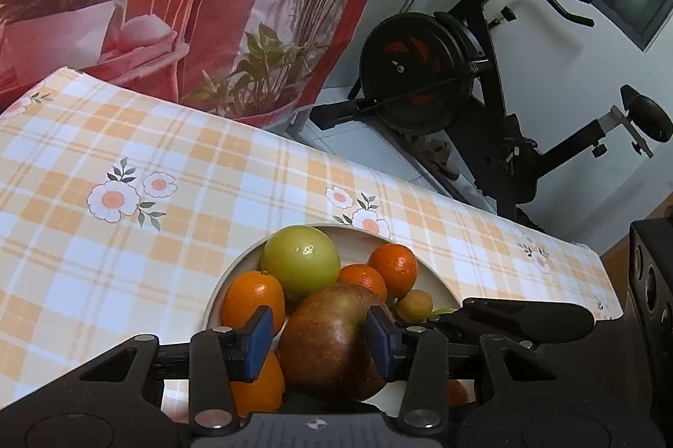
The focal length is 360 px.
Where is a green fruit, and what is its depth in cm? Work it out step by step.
Location: (416, 306)
Endpoints: (402, 320), (428, 293)
Apparent size = √((428 - 402)² + (320 - 293)²) = 37 px
Actual size ≈ 2.7 cm
Depth = focal length · actual size / apparent size = 360 · 2.7 / 37 = 26.3 cm
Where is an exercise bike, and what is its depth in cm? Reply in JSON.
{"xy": [421, 65], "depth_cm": 113.8}
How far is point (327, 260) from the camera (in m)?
0.205
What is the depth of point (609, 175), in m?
1.020
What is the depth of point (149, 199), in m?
0.239
